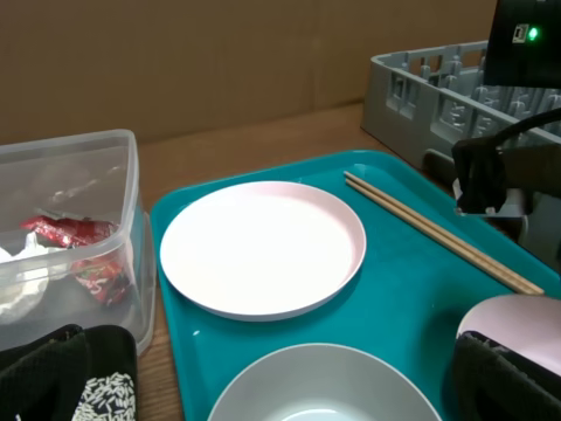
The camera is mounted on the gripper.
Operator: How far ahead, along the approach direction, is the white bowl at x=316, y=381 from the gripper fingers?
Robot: 4 in
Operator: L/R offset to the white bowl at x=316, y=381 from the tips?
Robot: right 1 in
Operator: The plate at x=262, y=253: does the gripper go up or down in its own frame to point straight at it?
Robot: down
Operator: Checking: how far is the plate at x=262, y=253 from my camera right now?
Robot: 14 in
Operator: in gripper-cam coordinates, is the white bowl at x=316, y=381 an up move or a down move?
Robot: down
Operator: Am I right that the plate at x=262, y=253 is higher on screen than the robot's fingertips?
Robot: yes
